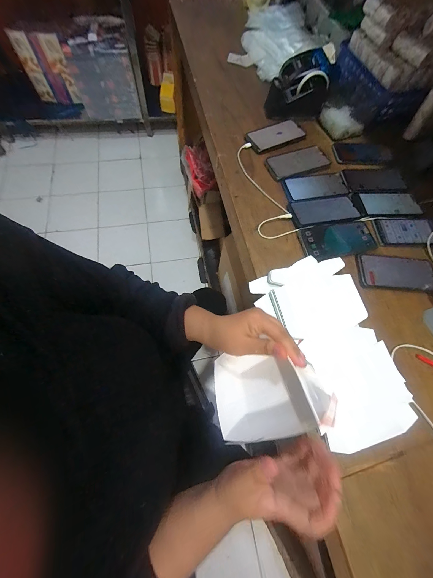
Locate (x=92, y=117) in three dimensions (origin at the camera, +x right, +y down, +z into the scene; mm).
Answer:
(-935, -1287, 1647)

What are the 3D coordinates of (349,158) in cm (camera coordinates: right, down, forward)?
(36.6, -35.8, 60.2)

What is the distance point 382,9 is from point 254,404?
1.029m

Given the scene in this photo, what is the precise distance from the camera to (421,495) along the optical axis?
329 millimetres

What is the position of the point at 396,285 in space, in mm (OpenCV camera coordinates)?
(384, -7, 465)

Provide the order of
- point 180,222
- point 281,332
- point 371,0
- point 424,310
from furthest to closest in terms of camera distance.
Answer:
point 180,222 → point 371,0 → point 424,310 → point 281,332

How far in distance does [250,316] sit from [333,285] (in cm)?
26.3

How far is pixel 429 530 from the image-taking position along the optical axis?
0.309m

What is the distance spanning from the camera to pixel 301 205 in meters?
0.526

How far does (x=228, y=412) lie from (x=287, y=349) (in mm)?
124

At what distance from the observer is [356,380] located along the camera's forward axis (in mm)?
387

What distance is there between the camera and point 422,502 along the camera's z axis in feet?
1.068

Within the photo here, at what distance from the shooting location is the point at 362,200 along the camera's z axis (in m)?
0.550

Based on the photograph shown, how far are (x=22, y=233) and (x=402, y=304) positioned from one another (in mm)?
639

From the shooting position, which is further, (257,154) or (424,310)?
(257,154)

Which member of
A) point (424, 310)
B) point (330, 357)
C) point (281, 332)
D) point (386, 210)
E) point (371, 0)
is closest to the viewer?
point (281, 332)

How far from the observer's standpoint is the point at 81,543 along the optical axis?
26.7cm

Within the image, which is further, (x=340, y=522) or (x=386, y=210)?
(x=386, y=210)

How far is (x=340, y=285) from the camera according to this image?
45.3cm

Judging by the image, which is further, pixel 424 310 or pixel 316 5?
pixel 316 5

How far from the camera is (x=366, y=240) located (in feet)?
1.643

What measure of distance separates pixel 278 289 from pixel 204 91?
67.5 cm

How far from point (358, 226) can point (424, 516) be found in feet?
1.688
